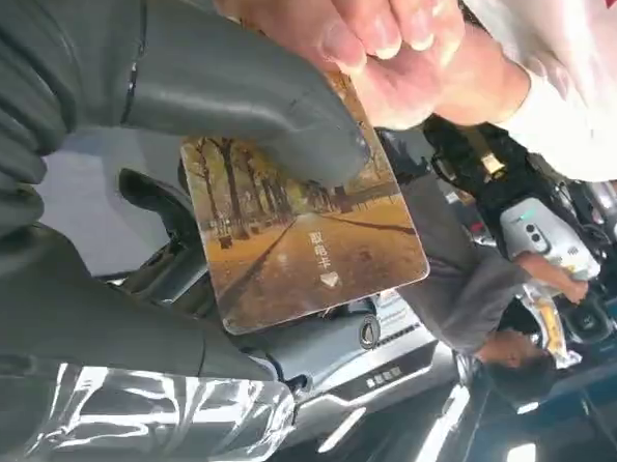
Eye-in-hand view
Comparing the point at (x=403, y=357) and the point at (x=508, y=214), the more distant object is the point at (x=403, y=357).
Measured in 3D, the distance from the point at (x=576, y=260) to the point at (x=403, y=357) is 560 cm.
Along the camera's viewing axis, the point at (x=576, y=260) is 161 cm out.
